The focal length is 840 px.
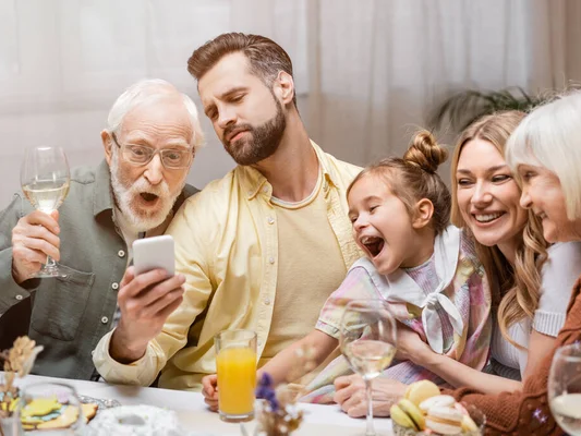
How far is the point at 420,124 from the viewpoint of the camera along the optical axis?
3510mm

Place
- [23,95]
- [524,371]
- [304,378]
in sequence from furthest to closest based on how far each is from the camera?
[23,95]
[304,378]
[524,371]

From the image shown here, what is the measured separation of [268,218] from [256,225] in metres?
0.04

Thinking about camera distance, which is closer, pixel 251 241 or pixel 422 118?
pixel 251 241

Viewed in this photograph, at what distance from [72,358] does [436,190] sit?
1.16 meters

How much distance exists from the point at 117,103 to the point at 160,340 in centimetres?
72

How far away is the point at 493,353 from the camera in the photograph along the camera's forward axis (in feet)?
6.95

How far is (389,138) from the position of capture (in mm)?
3467

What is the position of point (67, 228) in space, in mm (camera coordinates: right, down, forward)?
(-654, 30, 2441)

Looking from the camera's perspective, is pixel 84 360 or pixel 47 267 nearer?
pixel 47 267

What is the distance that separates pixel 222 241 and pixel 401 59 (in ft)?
4.73

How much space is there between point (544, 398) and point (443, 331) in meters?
0.53

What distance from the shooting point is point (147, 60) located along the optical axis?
10.5 ft

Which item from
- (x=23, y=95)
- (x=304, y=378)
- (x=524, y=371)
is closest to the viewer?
(x=524, y=371)

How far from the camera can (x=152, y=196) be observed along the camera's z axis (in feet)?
8.01

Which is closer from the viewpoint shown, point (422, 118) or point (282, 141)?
point (282, 141)

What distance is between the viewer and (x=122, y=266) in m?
2.42

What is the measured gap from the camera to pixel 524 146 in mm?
1753

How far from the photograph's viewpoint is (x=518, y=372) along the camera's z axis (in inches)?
83.1

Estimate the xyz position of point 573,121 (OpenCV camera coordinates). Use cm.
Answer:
(57, -19, 168)

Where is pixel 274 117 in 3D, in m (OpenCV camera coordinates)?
(-0.05, -0.31, 2.53)

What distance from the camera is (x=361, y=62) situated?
3.40m

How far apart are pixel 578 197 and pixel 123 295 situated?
99 cm
